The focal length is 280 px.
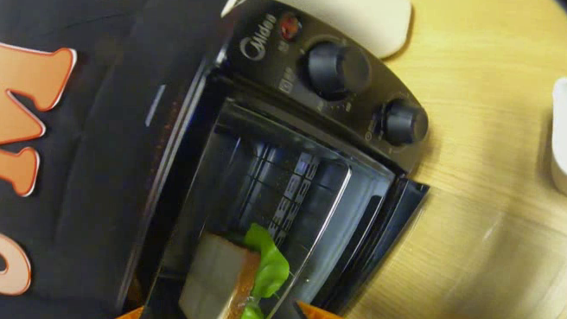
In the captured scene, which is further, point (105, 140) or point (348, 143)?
point (105, 140)

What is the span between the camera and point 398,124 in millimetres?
174

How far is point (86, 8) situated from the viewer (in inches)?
14.24

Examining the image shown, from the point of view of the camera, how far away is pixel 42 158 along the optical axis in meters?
0.398

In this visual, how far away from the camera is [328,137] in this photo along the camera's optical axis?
0.165 m

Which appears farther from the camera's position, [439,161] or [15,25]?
[15,25]

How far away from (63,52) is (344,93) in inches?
19.98

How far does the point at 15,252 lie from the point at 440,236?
77.6 cm

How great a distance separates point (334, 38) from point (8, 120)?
1.842 feet

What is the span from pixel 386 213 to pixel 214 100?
0.529ft

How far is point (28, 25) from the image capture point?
309mm

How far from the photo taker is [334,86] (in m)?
0.138

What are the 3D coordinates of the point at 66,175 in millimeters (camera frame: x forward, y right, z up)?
(433, -415, -25)

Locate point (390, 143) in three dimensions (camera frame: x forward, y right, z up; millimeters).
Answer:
(186, 74, 14)

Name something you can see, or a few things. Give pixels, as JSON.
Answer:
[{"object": "light wooden table", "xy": [482, 217]}, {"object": "hinged glass door", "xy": [370, 238]}]

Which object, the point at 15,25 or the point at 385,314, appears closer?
the point at 385,314

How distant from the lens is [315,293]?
0.707 ft

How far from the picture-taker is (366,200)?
0.710ft
